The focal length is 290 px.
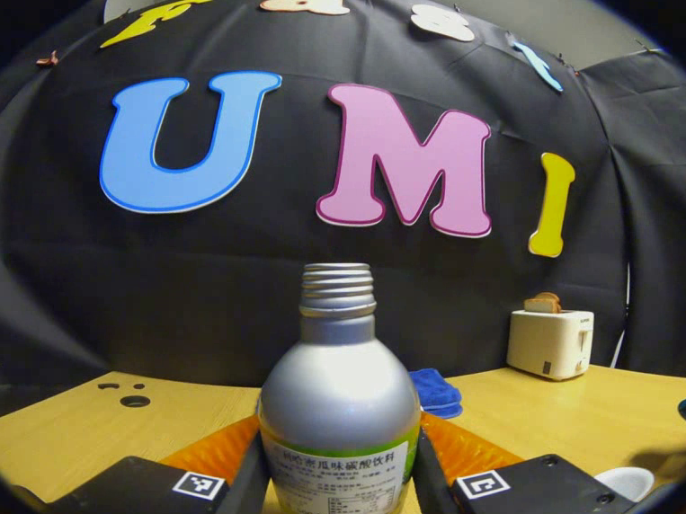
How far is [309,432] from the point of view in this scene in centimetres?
7.0

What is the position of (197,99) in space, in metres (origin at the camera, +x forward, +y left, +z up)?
(0.391, 0.254, 0.325)

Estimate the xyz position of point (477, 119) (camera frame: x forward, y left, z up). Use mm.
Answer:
(513, -291, 349)

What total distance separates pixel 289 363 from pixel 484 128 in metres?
0.644

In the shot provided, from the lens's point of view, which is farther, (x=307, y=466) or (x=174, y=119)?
(x=174, y=119)

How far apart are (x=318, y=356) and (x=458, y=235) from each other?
47.4 cm

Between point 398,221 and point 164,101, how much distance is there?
49.8 cm

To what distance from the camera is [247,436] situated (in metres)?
0.092

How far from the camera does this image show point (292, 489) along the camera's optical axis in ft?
0.231

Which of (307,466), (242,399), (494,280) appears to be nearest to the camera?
(307,466)

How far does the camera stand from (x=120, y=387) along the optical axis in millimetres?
308

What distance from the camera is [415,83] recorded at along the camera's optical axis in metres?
0.484

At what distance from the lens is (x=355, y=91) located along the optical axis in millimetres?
446

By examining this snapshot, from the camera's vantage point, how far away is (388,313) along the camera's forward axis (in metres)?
0.485

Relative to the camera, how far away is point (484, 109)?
1.710ft

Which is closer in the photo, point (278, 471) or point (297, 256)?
point (278, 471)

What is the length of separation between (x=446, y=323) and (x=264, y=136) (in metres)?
0.500

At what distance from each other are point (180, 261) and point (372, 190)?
32.7 cm

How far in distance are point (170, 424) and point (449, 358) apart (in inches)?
19.96

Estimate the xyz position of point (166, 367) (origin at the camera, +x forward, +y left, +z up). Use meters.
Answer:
(0.387, 0.300, -0.205)

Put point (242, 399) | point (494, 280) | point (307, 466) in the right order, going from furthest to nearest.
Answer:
point (494, 280), point (242, 399), point (307, 466)

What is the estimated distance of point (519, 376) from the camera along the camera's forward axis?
1.523ft

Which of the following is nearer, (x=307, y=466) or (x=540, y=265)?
(x=307, y=466)
